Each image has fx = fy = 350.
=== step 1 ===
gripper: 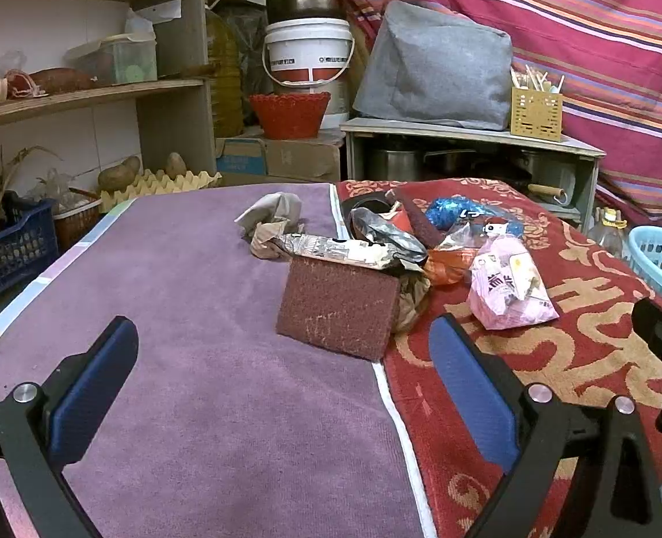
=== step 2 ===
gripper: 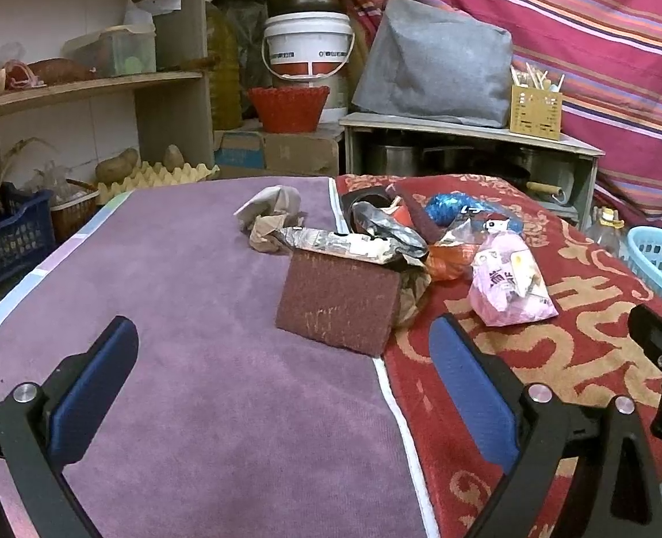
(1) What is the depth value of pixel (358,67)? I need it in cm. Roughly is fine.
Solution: 107 cm
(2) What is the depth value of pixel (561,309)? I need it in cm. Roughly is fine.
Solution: 28 cm
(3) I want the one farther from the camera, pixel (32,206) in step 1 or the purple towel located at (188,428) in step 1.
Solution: Pixel (32,206) in step 1
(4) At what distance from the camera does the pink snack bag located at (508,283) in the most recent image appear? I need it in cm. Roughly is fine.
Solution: 24 cm
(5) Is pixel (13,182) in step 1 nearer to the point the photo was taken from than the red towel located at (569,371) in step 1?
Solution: No
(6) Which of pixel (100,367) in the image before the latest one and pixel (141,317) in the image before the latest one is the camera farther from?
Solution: Pixel (141,317) in the image before the latest one
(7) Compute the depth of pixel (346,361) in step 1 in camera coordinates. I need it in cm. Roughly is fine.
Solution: 24 cm
